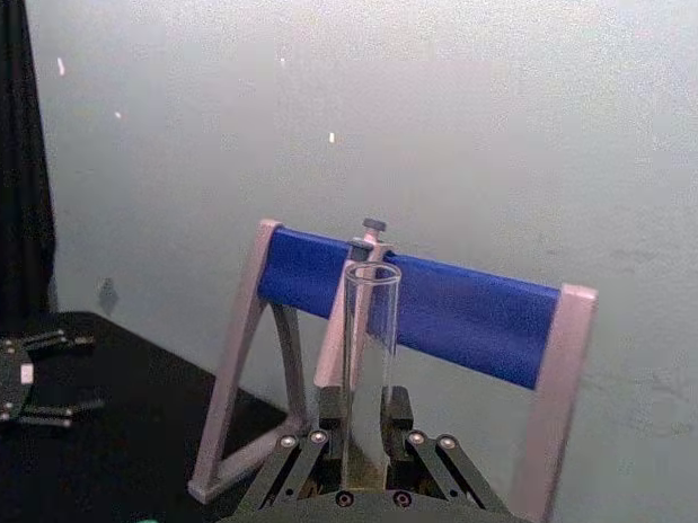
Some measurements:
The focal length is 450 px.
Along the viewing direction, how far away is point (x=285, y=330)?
0.483 meters
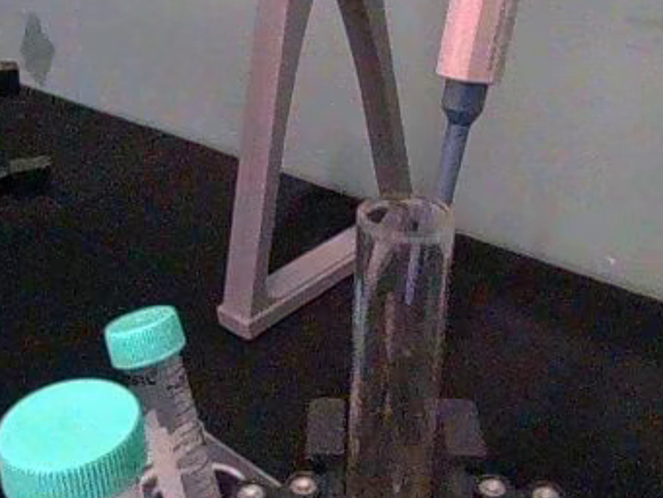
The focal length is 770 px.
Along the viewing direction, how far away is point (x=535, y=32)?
0.434 meters
